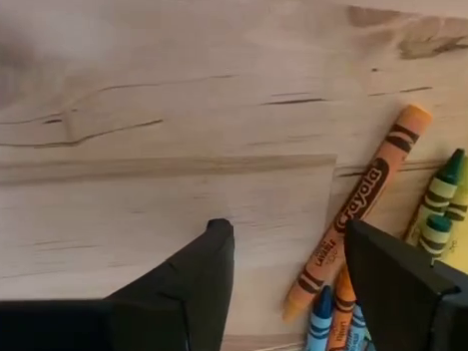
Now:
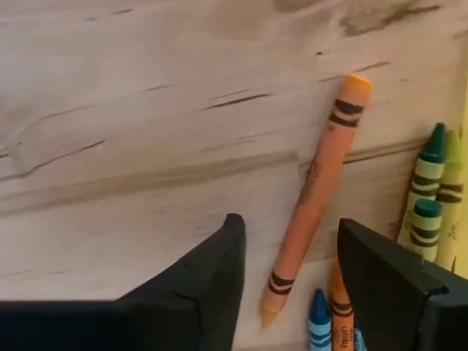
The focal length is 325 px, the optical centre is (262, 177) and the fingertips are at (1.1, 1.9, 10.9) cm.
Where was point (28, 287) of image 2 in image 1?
[53, 255]
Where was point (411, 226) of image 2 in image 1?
[420, 237]
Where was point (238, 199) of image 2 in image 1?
[276, 194]
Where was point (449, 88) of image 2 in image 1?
out of view
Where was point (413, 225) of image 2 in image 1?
[423, 236]
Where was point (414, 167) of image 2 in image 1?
[429, 184]
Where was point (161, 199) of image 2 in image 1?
[203, 185]
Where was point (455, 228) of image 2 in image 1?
[455, 244]
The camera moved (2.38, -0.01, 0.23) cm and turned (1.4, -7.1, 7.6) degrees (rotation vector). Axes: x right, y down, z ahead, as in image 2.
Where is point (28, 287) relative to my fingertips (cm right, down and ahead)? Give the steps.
Same point in image 1: (53, 255)
Lens distortion: small
With the camera's turn undone = (53, 255) rotated by (-1.4, 7.1, -7.6) degrees = (116, 281)
Shift in x = 116 - 28 = 88 px
Pixels from centre = 116 - 262 = -146 px
Depth = (focal length * move right - pixels from centre * move ahead) / shift = (325 * 2.38 - (-146) * 0.23) / 88 = (773.5 - (-33.58)) / 88 = 807.08 / 88 = 9.2 cm
Right of the camera = (x - centre x) * depth / focal length = (28 - 262) * 9.2 / 325 = -6.6 cm
Down from the camera = (y - centre y) * depth / focal length = (287 - 177) * 9.2 / 325 = 3.1 cm
From the fingertips = (right, down, depth) - fingertips = (-6.6, 3.1, 9.2) - (1.1, 1.9, 10.9) = (-7.7, 1.2, -1.7) cm
Between the fingers? no
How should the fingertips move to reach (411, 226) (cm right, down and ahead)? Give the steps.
Same point in image 1: (420, 237)
Lens distortion: small
With the camera's turn undone = (420, 237) rotated by (-1.4, 7.1, -7.6) degrees = (482, 224)
Shift in x = 482 - 411 = 71 px
Pixels from centre = 482 - 262 = 220 px
Depth = (focal length * move right - pixels from centre * move ahead) / shift = (325 * 2.38 - 220 * 0.23) / 71 = (773.5 - 50.6) / 71 = 722.9 / 71 = 10.2 cm
Right of the camera = (x - centre x) * depth / focal length = (411 - 262) * 10.2 / 325 = 4.7 cm
Down from the camera = (y - centre y) * depth / focal length = (226 - 177) * 10.2 / 325 = 1.5 cm
From the fingertips = (right, down, depth) - fingertips = (4.7, 1.5, 10.2) - (1.1, 1.9, 10.9) = (3.6, -0.4, -0.7) cm
Between the fingers? maybe
